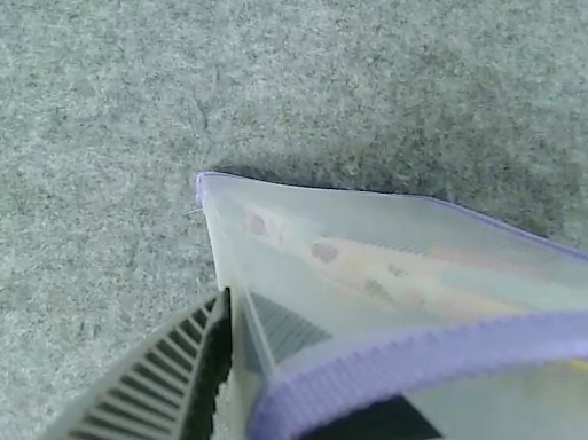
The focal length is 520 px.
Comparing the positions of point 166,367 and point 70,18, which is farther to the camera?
point 70,18

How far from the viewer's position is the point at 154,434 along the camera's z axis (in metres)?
0.084

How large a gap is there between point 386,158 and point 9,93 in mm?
213

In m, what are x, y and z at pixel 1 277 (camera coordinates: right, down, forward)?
(-0.156, 0.031, 0.272)

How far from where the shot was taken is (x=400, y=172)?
294 mm

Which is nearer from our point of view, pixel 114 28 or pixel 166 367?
pixel 166 367

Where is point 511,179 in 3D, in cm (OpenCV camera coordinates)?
(12.3, -2.3, 29.9)

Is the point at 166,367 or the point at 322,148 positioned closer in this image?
the point at 166,367

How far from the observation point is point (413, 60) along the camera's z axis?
302 millimetres

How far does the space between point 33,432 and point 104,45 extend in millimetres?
213

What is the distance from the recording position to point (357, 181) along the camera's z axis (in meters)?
0.292

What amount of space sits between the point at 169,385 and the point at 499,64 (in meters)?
0.279

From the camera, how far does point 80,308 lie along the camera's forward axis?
274 mm

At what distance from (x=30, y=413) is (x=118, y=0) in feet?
0.757

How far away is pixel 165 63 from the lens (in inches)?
11.43

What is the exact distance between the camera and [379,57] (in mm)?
300

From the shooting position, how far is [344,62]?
0.979 feet
